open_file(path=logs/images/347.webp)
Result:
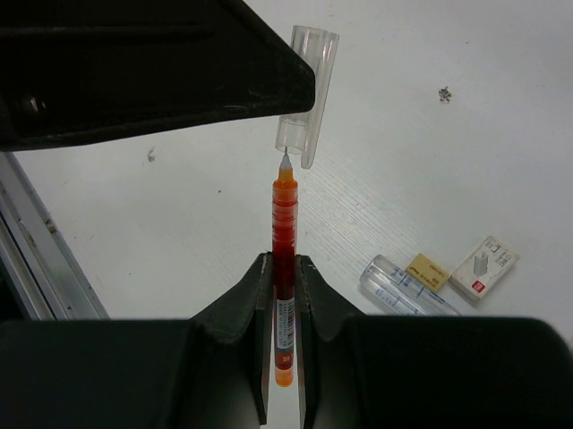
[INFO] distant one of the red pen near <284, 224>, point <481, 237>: Point <481, 237>.
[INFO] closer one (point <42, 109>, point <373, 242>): Point <42, 109>.
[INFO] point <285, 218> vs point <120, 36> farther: Point <285, 218>.
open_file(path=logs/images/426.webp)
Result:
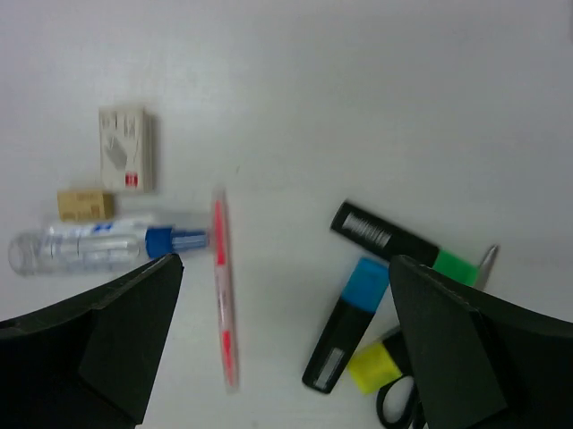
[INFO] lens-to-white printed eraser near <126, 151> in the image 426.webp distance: 232 millimeters.
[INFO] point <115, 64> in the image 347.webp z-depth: 85 millimeters.
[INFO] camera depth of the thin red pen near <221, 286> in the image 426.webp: 257 millimeters.
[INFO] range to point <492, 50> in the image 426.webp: 235 millimeters.
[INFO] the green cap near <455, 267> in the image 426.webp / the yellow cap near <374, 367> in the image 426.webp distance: 90 millimeters.
